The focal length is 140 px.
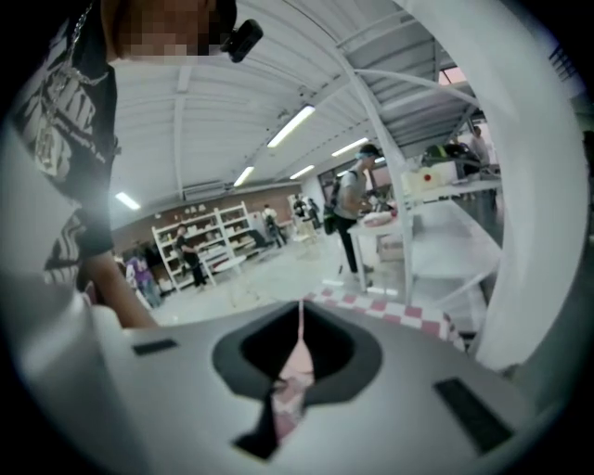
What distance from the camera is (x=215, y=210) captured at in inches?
158.99

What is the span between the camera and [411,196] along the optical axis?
1.675 feet

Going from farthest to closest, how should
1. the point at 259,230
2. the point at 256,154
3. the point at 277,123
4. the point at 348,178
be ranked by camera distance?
the point at 259,230, the point at 256,154, the point at 277,123, the point at 348,178

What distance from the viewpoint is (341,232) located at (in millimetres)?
1657

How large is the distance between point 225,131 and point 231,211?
3.25 meters

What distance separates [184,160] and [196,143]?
2.090 ft

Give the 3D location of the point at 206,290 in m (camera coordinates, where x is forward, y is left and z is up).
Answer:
(2.792, 2.290, -1.392)

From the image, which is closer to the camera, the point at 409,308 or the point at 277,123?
the point at 409,308

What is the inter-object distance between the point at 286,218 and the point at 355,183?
16.970 ft

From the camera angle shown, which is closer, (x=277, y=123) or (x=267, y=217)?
(x=277, y=123)

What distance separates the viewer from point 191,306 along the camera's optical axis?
2194 millimetres

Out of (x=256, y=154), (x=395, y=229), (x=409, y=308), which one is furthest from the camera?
(x=256, y=154)

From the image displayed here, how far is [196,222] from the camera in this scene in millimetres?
3818

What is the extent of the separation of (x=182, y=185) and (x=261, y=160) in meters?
2.46

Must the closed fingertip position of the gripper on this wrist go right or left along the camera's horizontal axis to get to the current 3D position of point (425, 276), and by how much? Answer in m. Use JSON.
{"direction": "right", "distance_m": 0.648}

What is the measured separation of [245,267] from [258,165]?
126.64 inches

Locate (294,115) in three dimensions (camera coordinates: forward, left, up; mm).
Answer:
(1790, 124, 1826)

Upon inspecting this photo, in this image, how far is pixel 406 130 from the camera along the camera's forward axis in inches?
27.37

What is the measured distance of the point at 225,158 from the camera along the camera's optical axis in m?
2.97

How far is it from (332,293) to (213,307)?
7.980 feet

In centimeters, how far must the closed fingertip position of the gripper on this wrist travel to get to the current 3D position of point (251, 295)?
247.4

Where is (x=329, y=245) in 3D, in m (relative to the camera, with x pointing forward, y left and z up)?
(3.555, -0.686, -0.332)

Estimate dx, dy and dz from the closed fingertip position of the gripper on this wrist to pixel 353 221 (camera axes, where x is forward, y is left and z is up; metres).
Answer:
(1.491, -0.608, 0.188)

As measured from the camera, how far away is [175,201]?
3.60 meters

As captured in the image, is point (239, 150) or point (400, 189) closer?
point (400, 189)

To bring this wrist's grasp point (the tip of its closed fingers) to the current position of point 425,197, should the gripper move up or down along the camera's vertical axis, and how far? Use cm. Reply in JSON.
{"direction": "up", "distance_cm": 20.3}

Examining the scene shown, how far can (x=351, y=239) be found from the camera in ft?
5.37
